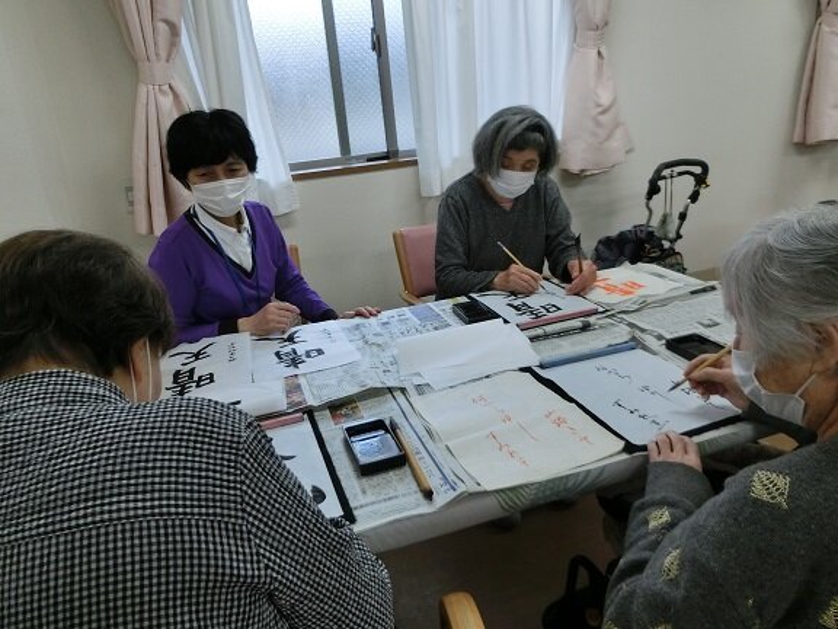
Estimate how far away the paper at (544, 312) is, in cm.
170.8
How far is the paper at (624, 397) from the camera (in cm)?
115.5
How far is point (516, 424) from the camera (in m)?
1.07
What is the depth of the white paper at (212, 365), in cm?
145.1
